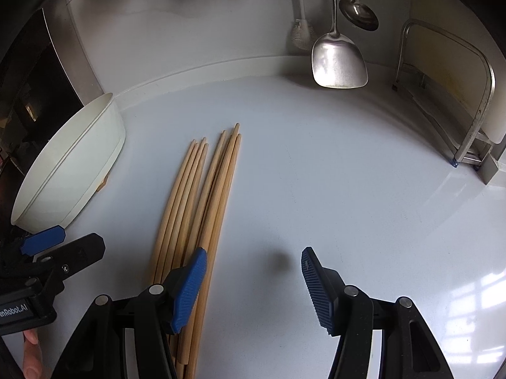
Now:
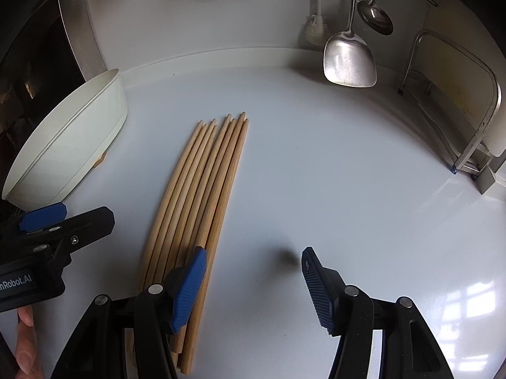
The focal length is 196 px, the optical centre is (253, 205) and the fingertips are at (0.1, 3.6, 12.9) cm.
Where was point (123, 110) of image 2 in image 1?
[121, 133]
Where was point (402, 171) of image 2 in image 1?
[399, 171]
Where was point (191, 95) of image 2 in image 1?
[185, 112]
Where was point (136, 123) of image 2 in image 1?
[136, 144]
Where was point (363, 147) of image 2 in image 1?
[358, 150]
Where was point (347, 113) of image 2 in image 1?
[340, 117]
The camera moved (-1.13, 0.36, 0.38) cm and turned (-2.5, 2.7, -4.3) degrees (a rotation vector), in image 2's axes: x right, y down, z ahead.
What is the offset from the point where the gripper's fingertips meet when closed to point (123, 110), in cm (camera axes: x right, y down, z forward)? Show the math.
Match in image 1: (121, 133)
Lens distortion: too large to triangulate
Depth ≈ 20.9 cm
Right of the camera ≈ -18.6 cm
Down from the camera ≈ -13.6 cm
From the fingertips = (right, down, depth) - fingertips = (-18.6, -13.6, 20.9) - (0.1, 3.6, 12.9) = (-18.7, -17.2, 8.0) cm
Is that point where the fingertips would close? no
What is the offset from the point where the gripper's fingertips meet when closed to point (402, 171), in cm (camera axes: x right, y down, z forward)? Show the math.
Match in image 1: (399, 171)
Lens distortion: too large to triangulate
Depth ≈ 16.0 cm
Right of the camera ≈ 15.7 cm
Down from the camera ≈ -3.5 cm
From the fingertips = (right, down, depth) - fingertips = (15.7, -3.5, 16.0) - (0.1, 3.6, 12.9) = (15.6, -7.1, 3.1) cm
Is that point where the fingertips would close? no
